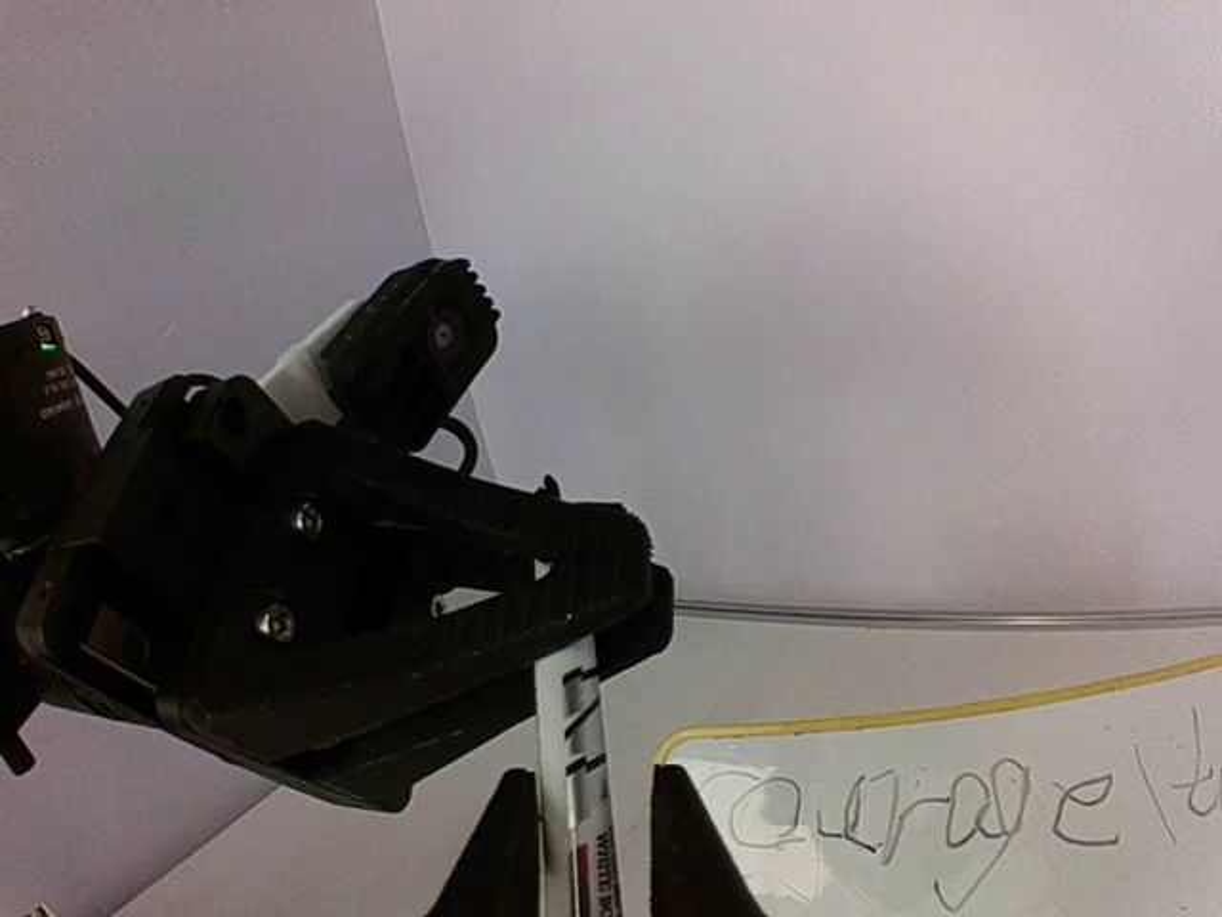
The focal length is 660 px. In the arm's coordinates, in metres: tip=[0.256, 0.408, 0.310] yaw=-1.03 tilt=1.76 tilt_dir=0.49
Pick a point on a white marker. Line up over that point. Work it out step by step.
White marker: pixel (579, 753)
Spot straight below the gripper: (610, 788)
Offset right in the picture ≈ -0.003 m
Offset up in the picture ≈ -0.001 m
Picture right, in the arm's axes = (cos(yaw), sin(yaw)) = (cos(-1.03), sin(-1.03)) = (0.515, -0.857)
Picture up, in the arm's axes = (-sin(yaw), cos(yaw)) = (0.857, 0.515)
Move = offset right × picture right + offset up × picture up = -0.003 × (0.515, -0.857) + (-0.001) × (0.857, 0.515) = (-0.002, 0.002) m
Goal = tip + move = (0.256, 0.408) + (-0.002, 0.002) = (0.254, 0.410) m
Distance to move = √((-0.002)² + 0.002²) = 0.003 m
Lined up to begin with (within 0.02 m)? 0.003 < 0.02, so yes
